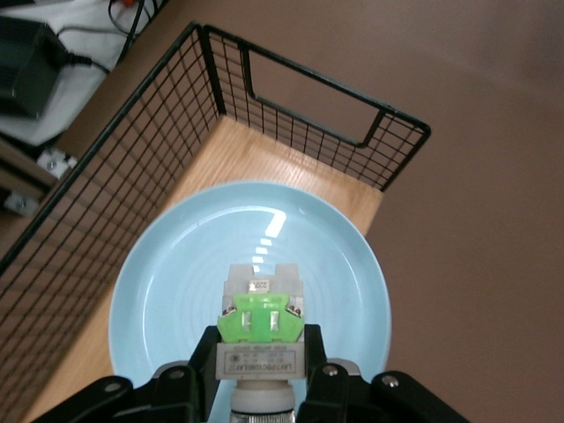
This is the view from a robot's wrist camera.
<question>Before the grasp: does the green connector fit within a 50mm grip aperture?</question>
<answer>yep</answer>
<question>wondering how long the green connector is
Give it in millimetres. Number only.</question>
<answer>35</answer>
